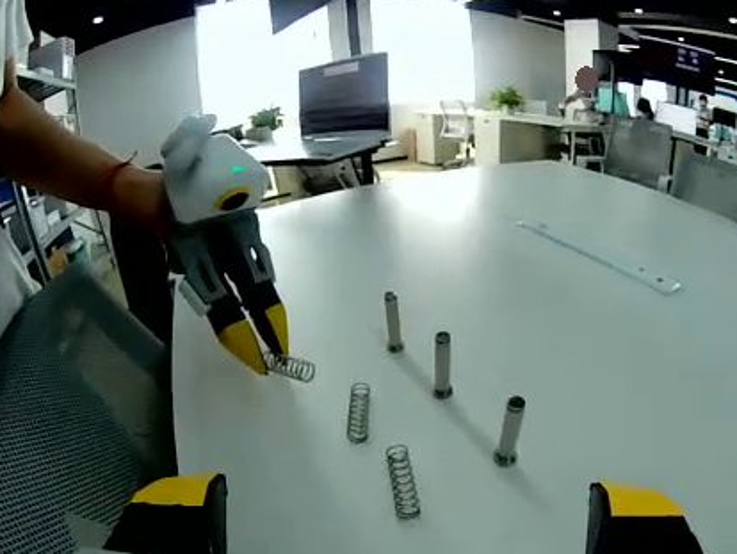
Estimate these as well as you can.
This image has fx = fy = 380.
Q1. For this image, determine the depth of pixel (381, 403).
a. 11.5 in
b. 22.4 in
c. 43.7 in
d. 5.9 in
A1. a.

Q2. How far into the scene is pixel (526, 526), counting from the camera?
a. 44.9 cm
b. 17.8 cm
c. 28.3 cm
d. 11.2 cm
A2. b.

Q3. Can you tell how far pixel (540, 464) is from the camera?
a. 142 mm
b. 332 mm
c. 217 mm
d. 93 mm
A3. c.

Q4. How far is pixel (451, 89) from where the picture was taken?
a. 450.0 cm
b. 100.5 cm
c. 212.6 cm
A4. a.

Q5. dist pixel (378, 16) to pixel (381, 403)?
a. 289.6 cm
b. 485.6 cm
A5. b.

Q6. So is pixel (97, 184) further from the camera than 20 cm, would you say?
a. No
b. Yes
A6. b.

